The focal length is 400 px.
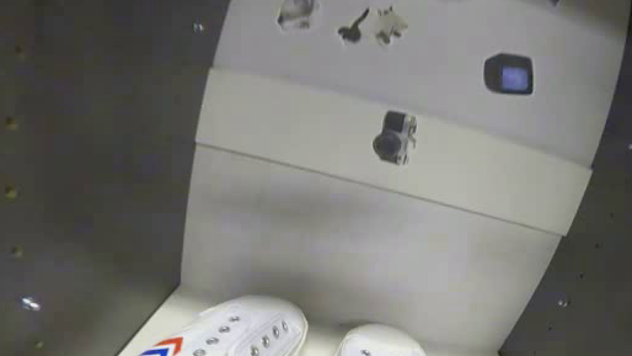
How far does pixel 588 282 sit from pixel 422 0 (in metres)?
0.292

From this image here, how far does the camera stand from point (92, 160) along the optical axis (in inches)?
7.77

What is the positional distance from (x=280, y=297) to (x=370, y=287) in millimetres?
84

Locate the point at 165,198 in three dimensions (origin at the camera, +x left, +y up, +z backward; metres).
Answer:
(0.118, -0.017, -0.300)

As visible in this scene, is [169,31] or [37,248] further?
[169,31]

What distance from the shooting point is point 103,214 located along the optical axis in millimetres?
220

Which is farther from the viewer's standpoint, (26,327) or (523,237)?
(523,237)

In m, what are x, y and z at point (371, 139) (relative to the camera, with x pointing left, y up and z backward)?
(-0.044, 0.035, -0.317)

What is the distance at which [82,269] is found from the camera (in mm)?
204

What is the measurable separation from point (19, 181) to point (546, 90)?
1.204ft

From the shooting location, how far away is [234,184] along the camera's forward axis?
335 mm

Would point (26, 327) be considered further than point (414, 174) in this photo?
No

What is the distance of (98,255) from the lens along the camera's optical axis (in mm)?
220

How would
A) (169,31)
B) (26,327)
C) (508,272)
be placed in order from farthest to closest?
(508,272) → (169,31) → (26,327)

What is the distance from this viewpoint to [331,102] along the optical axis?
31.5 centimetres

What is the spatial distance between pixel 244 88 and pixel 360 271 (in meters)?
0.204

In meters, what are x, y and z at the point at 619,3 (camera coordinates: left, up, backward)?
(-0.282, 0.205, -0.268)

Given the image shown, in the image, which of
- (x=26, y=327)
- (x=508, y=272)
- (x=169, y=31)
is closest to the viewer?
(x=26, y=327)

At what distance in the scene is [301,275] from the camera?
1.140 feet

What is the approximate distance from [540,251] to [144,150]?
1.106ft

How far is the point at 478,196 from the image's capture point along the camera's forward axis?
0.316 meters

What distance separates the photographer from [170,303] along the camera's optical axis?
0.333 meters

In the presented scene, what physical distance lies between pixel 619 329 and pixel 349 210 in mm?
235
